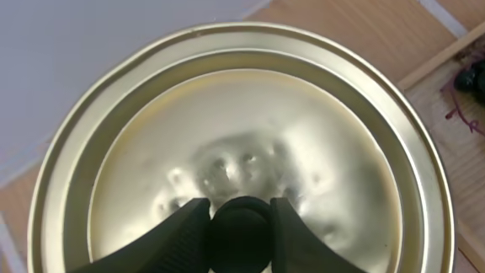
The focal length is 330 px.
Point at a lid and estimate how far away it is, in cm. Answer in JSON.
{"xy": [223, 112], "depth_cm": 15.1}
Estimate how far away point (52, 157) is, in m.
0.136
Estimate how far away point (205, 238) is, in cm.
11.3
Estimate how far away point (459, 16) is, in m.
0.305
